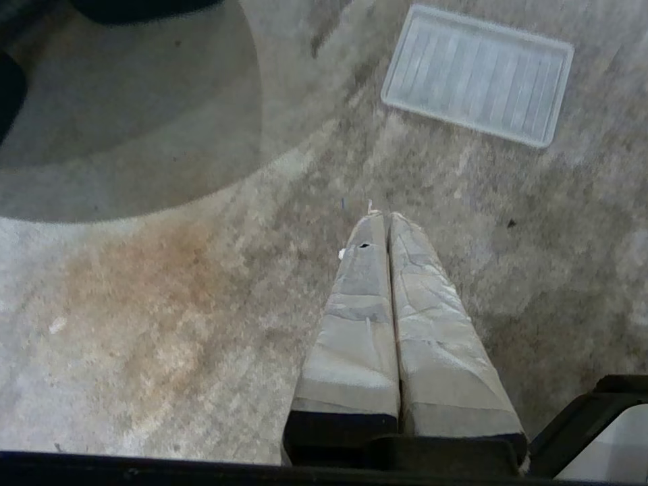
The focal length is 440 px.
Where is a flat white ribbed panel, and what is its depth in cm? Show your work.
Pixel: (477, 75)
Edges: (394, 52), (563, 98)
Size in the image = sqrt((563 - 394)^2 + (98 - 52)^2) = 175 px
Real size: about 27.4 cm
Distance from the camera = focal length * real size / size in the image = 440 * 27.4 / 175 = 68.9 cm
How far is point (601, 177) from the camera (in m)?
0.649
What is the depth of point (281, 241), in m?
0.649
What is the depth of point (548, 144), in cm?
66.1
